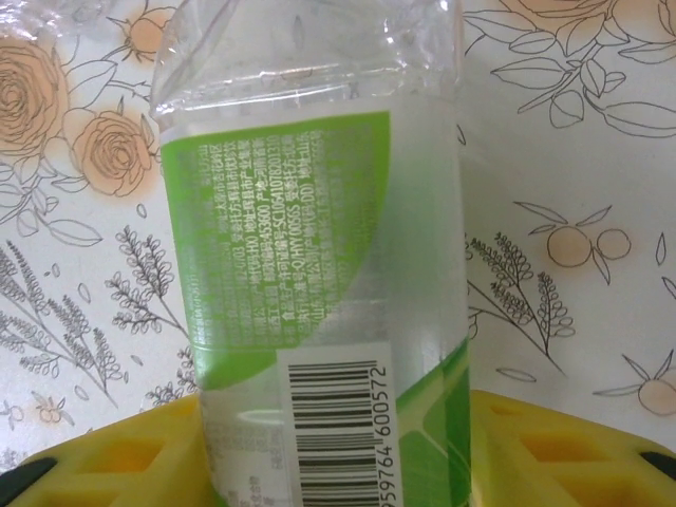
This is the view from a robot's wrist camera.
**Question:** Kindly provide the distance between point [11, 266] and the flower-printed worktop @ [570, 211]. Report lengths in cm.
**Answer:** 18.3 cm

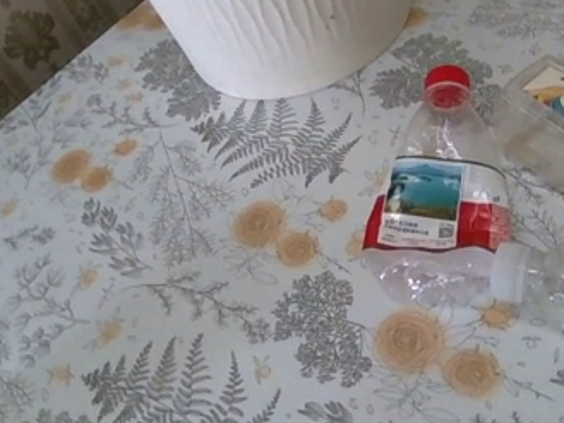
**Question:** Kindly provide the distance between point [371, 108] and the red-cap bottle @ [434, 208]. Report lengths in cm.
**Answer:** 14.4 cm

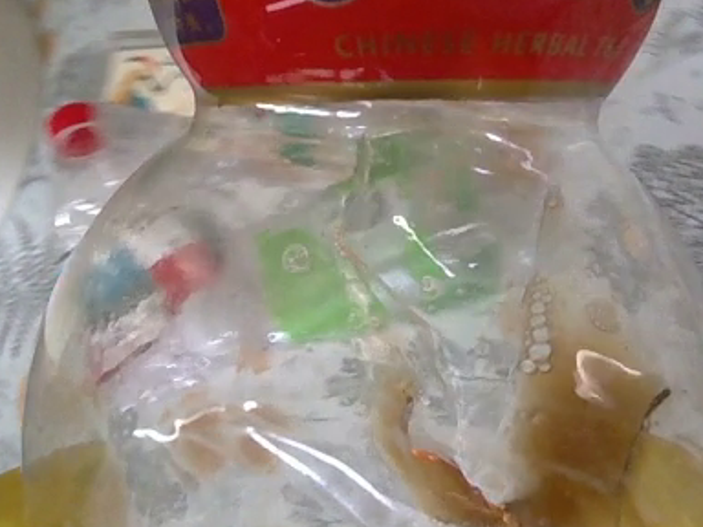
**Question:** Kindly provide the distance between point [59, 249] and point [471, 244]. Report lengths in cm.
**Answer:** 42.8 cm

